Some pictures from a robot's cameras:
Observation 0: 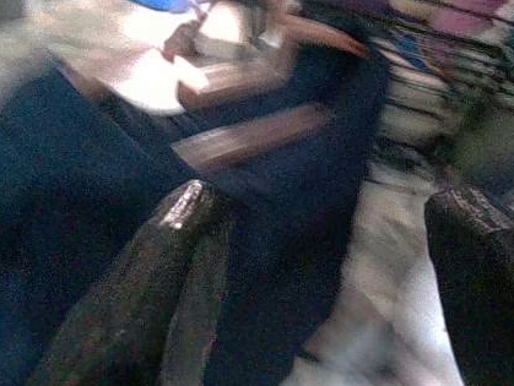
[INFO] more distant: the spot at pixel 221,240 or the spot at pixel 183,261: The spot at pixel 221,240.
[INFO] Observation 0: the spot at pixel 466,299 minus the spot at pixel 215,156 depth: -17.7 cm.
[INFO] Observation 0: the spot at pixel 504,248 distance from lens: 6.9 cm.
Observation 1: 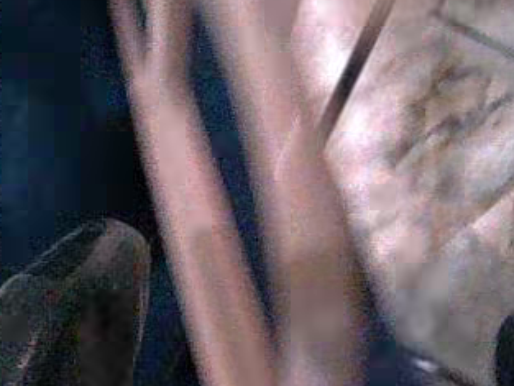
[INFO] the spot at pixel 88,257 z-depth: 8.1 cm.
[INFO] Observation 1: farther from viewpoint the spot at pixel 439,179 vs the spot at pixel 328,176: The spot at pixel 439,179.
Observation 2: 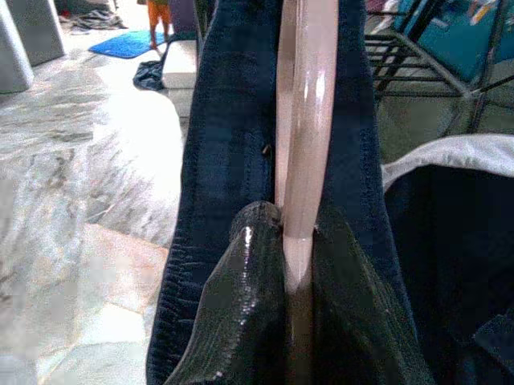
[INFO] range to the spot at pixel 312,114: 6.6 cm.
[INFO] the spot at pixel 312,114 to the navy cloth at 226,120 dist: 6.6 cm.
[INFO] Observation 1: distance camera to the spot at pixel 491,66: 114.8 cm.
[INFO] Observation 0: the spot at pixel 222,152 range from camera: 26.0 cm.
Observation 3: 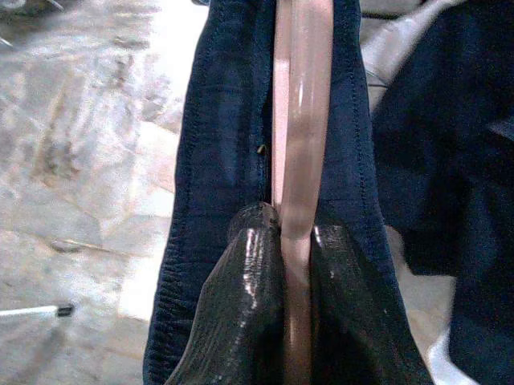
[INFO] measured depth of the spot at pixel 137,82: 127.6 cm.
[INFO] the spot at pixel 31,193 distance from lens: 93.1 cm.
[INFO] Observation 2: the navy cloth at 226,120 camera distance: 12.6 cm.
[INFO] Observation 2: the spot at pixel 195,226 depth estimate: 11.1 cm.
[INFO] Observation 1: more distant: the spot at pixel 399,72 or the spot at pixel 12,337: The spot at pixel 399,72.
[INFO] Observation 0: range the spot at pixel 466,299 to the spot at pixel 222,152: 19.2 cm.
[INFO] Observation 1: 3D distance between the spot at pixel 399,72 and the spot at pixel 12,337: 109.5 cm.
